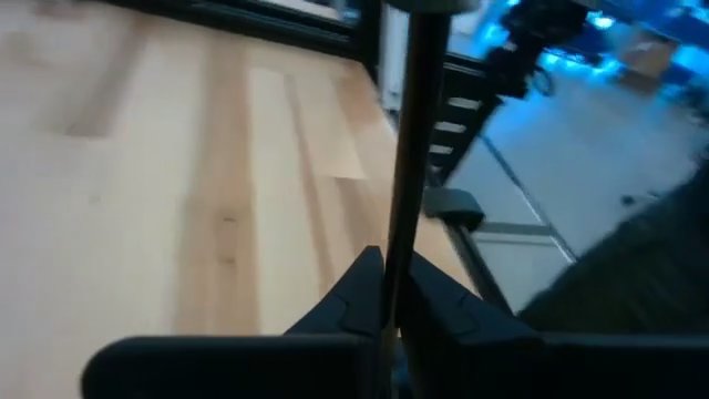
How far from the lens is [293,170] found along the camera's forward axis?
0.271 meters

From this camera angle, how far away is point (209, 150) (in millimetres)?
257

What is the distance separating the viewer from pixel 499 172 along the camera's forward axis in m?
2.141

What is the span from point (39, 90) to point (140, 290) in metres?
0.182

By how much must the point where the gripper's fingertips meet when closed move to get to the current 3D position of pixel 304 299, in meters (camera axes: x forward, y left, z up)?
(0.087, 0.039, -0.034)

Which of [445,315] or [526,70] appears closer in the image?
[445,315]

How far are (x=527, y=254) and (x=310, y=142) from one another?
5.315 ft

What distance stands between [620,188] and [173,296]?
3.047 metres

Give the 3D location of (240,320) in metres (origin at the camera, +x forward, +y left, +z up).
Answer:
(0.177, 0.057, -0.058)

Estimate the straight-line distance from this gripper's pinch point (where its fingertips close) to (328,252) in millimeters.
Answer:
120

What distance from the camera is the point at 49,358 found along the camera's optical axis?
0.142 meters

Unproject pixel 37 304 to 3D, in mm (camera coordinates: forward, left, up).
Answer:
(154, 139, -44)

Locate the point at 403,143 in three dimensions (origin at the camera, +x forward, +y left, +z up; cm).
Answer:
(6.7, -0.9, 1.1)

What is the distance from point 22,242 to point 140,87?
0.158 m

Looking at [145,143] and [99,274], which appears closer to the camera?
[99,274]

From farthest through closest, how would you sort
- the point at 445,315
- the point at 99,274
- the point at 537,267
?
the point at 537,267 > the point at 99,274 > the point at 445,315

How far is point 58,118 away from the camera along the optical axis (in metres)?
0.233

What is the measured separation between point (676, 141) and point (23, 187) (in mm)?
4761

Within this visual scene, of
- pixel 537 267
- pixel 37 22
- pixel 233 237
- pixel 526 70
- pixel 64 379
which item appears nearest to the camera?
pixel 64 379

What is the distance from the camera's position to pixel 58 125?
0.228 m

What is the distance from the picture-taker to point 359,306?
0.068 metres

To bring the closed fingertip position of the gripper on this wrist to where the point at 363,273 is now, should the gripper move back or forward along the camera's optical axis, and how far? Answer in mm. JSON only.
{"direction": "back", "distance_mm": 24}

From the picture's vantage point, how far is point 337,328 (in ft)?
0.197

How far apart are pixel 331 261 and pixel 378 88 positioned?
26.6 cm

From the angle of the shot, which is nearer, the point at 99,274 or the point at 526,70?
the point at 99,274

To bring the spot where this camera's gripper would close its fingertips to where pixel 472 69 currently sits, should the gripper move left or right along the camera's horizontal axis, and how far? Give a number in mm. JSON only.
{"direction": "right", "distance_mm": 161}

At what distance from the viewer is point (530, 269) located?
158.8 cm
